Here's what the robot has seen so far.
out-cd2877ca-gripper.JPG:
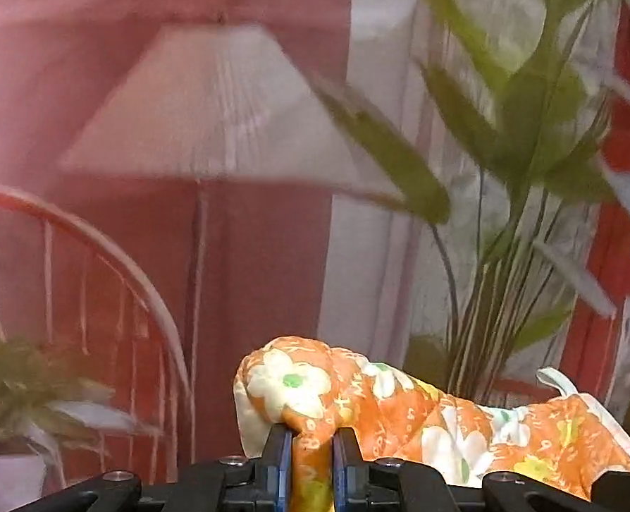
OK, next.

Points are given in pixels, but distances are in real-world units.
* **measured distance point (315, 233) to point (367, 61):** 5.9 inches
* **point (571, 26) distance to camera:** 17.0 inches
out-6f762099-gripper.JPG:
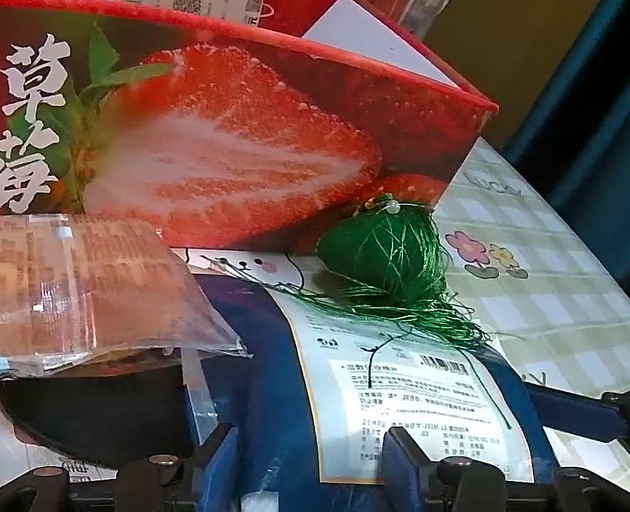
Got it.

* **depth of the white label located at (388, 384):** 7.0 inches
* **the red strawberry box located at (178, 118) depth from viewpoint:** 8.8 inches
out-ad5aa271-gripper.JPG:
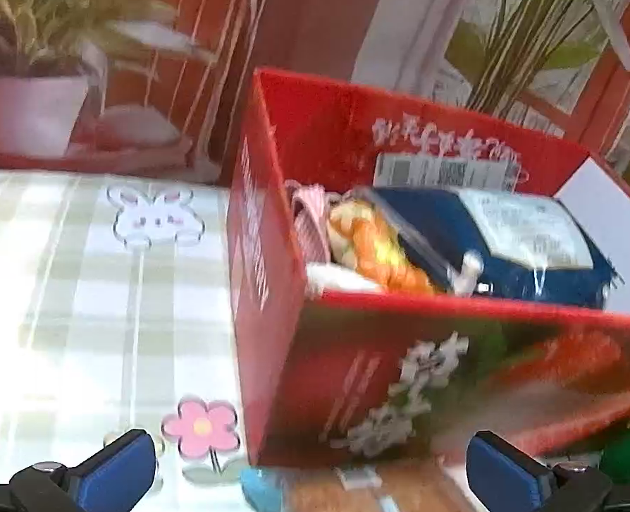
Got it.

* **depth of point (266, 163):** 10.2 inches
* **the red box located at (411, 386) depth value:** 8.5 inches
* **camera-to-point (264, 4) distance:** 17.5 inches
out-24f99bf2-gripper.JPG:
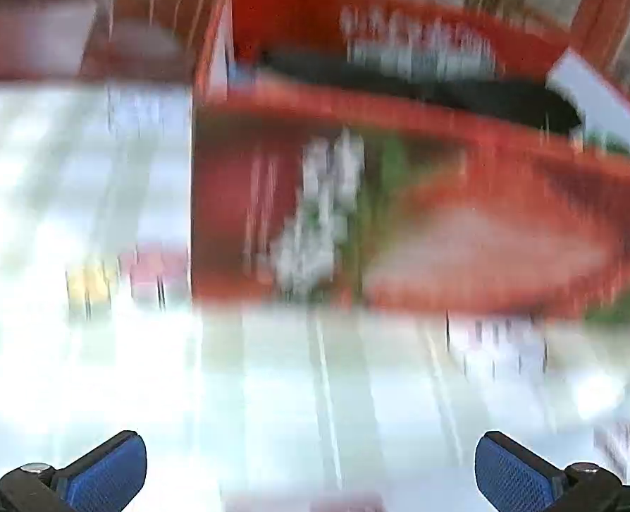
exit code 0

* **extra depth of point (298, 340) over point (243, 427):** 1.7 inches
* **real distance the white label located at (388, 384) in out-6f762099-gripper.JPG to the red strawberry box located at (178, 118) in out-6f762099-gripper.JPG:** 5.7 inches
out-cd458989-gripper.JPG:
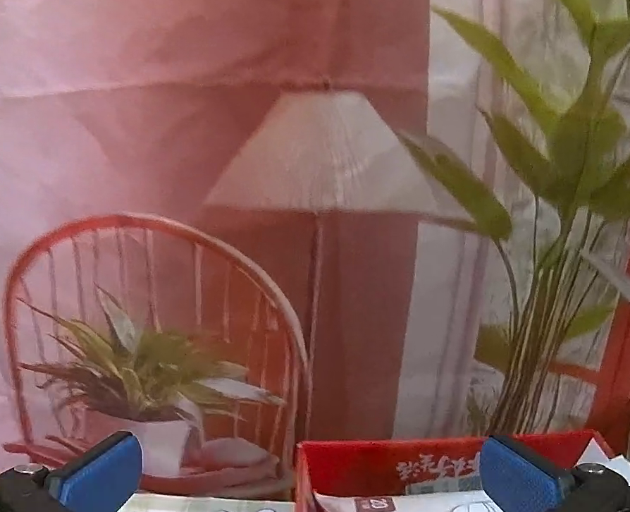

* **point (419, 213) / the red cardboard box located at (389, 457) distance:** 9.8 inches
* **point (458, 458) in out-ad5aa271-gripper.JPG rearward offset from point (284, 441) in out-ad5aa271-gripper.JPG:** 1.6 inches
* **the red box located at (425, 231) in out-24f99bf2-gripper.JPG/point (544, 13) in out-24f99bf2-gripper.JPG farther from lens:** point (544, 13) in out-24f99bf2-gripper.JPG
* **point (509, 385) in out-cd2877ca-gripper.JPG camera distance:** 20.8 inches
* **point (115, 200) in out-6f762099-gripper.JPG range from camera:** 9.6 inches
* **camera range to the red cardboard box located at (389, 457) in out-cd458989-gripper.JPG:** 18.1 inches
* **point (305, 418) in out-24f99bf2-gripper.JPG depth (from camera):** 9.7 inches
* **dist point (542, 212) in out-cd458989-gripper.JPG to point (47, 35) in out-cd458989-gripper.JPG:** 23.5 inches
